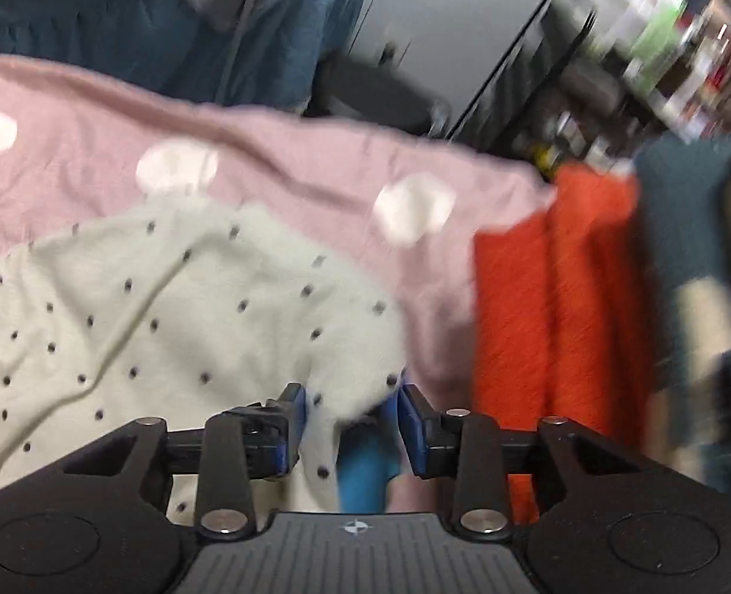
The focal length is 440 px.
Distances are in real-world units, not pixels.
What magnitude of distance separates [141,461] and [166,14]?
75.1 centimetres

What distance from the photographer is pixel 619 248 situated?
0.17 m

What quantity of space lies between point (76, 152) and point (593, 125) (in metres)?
0.79

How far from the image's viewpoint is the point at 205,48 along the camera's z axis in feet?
2.12

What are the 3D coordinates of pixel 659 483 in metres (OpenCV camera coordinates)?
(0.049, 0.032, 0.057)

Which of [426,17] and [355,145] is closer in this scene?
[355,145]

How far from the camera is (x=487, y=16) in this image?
1.03 m

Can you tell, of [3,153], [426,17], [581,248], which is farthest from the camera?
[426,17]

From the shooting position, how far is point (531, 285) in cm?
19.9

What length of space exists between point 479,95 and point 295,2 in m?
0.73

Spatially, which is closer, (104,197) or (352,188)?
(104,197)

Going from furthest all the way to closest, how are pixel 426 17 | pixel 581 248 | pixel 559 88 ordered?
pixel 426 17
pixel 559 88
pixel 581 248

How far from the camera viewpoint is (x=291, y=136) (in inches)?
14.22

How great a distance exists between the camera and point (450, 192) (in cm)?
37.3

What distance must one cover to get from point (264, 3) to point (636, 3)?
694 mm

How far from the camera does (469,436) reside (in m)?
0.08

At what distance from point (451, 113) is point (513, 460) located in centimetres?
136.2

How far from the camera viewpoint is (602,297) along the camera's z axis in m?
0.17

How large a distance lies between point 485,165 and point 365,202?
14.4cm

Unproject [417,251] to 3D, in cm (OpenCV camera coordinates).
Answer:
(3.9, -3.4, 32.7)

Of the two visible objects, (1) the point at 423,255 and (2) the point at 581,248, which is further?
(1) the point at 423,255

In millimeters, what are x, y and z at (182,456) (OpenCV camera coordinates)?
(-38, 33, 81)

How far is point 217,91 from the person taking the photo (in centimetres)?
73.8
